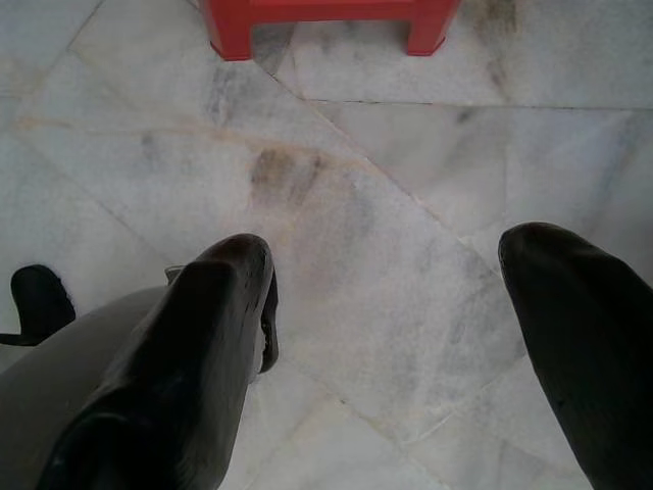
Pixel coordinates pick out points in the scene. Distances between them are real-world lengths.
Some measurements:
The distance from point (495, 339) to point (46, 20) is 82.2 centimetres.
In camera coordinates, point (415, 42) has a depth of 56.7 centimetres.
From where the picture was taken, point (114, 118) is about 60.8 centimetres away.
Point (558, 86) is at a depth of 62.8 centimetres.
